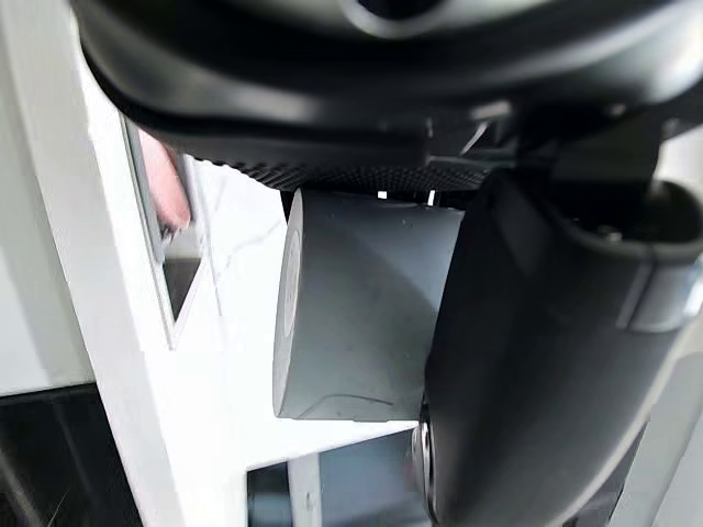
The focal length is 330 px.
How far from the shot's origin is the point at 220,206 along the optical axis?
2.559 feet

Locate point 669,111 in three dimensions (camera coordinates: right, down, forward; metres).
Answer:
(0.038, -0.021, 0.041)

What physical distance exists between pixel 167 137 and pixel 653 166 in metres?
0.073

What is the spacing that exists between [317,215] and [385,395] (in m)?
0.055

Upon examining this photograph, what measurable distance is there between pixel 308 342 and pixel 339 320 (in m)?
0.010

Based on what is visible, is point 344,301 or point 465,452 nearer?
point 465,452

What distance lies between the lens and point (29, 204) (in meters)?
0.251

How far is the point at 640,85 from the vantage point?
0.039 m

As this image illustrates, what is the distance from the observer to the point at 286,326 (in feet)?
0.340

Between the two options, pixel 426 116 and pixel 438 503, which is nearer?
pixel 426 116

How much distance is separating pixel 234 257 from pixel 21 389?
557 mm

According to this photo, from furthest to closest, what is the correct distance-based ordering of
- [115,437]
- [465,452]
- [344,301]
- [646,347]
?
[115,437]
[344,301]
[465,452]
[646,347]

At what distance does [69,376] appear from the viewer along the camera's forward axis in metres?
0.308

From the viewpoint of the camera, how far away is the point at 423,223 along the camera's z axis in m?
0.095

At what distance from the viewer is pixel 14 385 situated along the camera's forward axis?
0.967 ft

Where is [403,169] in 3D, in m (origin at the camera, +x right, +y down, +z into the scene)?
(0.007, -0.022, 0.066)

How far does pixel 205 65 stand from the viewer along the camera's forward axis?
0.141ft

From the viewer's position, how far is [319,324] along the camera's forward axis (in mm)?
88

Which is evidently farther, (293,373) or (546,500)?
(293,373)

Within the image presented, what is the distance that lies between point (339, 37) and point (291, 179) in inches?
1.83

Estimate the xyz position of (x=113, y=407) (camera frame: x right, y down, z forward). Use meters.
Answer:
(-0.228, 0.116, 0.296)

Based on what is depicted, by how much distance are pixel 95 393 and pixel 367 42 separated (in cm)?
41.6

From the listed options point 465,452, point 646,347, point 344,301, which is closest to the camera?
point 646,347
